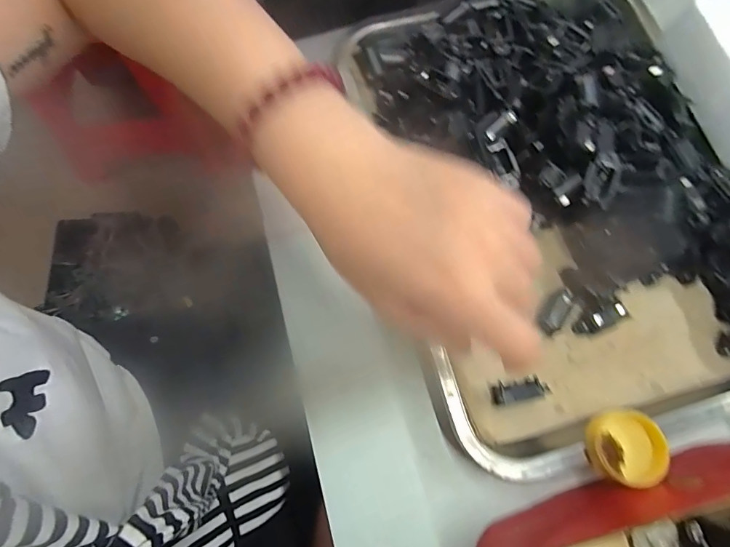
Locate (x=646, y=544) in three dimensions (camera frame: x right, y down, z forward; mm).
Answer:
(131, 126, 200)

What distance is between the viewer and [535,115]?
0.30 m

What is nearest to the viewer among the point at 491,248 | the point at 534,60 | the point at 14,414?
the point at 491,248

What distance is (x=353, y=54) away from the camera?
0.34m

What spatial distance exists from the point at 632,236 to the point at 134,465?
40.8cm

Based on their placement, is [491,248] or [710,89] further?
[710,89]

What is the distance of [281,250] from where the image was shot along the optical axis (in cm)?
31.2

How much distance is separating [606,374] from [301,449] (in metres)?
0.27

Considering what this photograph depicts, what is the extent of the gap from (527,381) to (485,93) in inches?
7.94

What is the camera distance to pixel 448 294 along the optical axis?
0.18 m

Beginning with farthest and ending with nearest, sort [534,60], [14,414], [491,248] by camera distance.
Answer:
[534,60] > [14,414] > [491,248]

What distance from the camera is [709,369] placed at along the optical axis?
0.29 meters

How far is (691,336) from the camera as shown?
296 mm

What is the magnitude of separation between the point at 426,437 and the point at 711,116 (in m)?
0.29

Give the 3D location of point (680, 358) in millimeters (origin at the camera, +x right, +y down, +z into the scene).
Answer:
(214, 58, 292)

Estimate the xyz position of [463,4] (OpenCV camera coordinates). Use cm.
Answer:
(7.8, -21.2, 34.0)

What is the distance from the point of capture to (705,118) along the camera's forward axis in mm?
296

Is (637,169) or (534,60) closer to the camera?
(637,169)

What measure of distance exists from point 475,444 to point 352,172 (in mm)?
177

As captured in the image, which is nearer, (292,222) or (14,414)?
(14,414)

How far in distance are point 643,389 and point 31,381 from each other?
354 millimetres

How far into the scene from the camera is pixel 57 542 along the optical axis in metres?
0.21

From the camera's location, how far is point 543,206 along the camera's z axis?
0.29m
